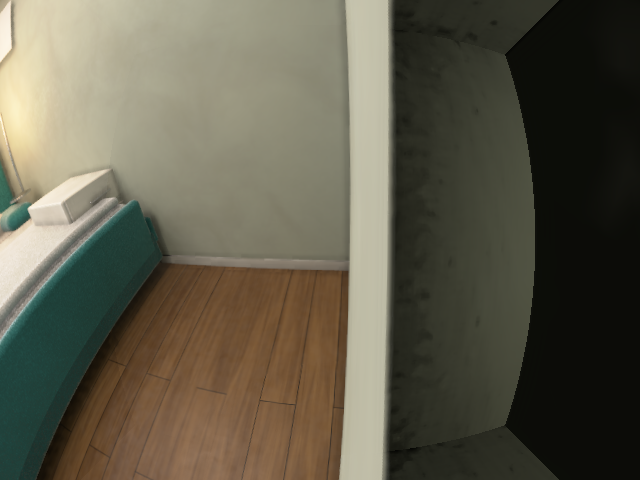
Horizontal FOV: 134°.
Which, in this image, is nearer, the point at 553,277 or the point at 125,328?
the point at 553,277

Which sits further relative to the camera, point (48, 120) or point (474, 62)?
point (48, 120)

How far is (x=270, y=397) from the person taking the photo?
36.20 inches

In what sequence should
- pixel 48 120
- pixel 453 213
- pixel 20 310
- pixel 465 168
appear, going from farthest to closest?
pixel 48 120 > pixel 20 310 > pixel 453 213 > pixel 465 168

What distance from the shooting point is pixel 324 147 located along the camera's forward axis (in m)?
1.149

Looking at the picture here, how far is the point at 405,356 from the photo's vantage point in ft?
0.852

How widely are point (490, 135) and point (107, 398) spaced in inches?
58.07

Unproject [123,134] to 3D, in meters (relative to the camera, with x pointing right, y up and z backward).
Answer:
(-1.076, 0.578, -1.154)

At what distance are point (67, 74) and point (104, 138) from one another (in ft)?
1.777

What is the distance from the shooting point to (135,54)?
0.905 meters

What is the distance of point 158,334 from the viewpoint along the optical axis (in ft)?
3.802

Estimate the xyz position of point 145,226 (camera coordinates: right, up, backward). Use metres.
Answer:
(-1.007, 0.078, -1.361)

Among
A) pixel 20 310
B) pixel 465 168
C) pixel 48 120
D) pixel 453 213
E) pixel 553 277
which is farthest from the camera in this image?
pixel 48 120

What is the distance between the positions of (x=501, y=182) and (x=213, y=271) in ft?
5.392

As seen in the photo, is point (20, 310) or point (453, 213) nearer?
point (453, 213)

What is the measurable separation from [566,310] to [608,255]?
0.022 meters

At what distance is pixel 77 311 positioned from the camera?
33.22 inches

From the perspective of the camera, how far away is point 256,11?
2.682 feet

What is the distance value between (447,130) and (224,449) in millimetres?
1082

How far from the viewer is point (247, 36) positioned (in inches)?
34.78

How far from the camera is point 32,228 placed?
40.73 inches

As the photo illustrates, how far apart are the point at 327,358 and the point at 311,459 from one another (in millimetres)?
431

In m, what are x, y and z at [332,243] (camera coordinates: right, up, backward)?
(0.066, -0.018, -1.438)
